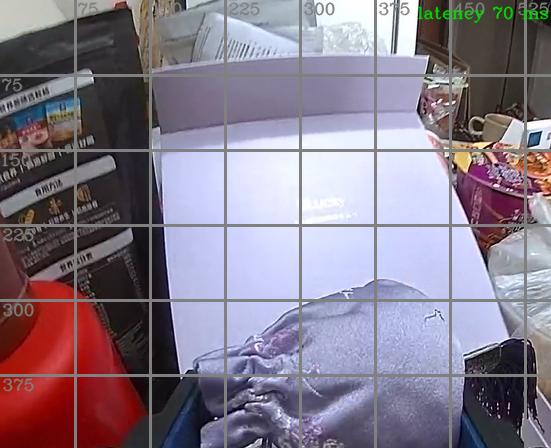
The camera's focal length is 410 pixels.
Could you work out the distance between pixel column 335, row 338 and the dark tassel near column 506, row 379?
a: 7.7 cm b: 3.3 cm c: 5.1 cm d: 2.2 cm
a

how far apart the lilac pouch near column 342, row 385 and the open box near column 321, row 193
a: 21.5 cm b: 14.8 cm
a

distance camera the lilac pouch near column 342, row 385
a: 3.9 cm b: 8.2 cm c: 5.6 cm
b

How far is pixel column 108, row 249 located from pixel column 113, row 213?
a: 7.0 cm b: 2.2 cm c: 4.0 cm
b

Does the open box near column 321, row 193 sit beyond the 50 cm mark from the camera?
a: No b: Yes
a

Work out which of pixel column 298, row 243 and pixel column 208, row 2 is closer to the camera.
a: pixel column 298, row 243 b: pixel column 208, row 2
a

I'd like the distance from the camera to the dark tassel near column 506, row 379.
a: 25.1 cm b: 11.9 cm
b

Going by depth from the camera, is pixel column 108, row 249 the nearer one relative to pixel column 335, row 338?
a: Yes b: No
b

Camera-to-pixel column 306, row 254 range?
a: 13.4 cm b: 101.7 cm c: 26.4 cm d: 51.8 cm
c

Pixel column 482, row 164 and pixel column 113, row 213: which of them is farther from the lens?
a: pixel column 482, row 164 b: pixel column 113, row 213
a

